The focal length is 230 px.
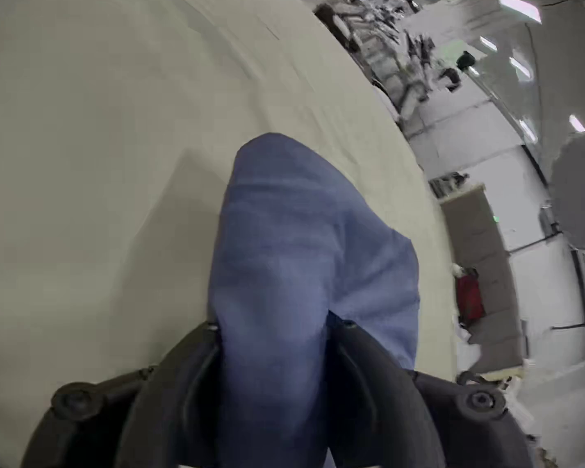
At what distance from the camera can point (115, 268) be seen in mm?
80

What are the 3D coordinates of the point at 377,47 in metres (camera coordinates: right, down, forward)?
(1.635, -3.374, 3.168)

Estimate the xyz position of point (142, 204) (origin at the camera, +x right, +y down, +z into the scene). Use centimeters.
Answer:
(-7.1, -1.3, 9.5)

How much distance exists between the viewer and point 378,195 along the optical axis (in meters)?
0.357

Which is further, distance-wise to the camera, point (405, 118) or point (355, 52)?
point (355, 52)

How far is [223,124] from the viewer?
0.145 metres

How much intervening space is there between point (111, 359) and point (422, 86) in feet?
9.768

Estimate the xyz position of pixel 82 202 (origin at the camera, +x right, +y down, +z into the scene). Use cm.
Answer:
(-9.1, -1.1, 7.3)

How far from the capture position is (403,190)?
1.753 feet

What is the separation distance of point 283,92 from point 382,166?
292 mm

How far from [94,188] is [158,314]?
6.4 cm

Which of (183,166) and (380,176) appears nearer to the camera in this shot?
(183,166)

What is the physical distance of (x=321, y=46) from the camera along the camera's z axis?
1.479ft

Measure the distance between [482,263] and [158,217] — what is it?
5.039ft

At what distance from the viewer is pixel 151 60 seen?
0.349 feet

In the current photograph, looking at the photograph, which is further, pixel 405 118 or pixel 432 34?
pixel 432 34

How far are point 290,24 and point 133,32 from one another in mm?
391

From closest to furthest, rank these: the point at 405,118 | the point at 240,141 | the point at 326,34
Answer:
the point at 240,141 < the point at 326,34 < the point at 405,118

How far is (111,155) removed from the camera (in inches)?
3.37

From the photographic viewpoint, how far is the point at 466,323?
968 mm

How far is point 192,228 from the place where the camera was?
0.113m

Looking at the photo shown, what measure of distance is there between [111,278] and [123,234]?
0.020 meters

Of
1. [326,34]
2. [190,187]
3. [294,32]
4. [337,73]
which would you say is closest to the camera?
[190,187]
